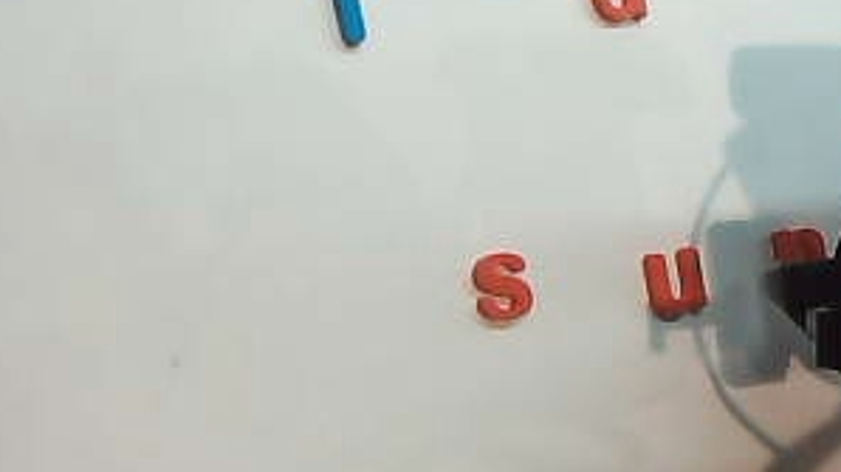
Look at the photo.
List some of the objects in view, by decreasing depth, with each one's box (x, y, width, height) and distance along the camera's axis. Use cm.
- red letter: [641, 246, 67, 76]; 47.6 cm
- red letter: [471, 252, 62, 73]; 44.7 cm

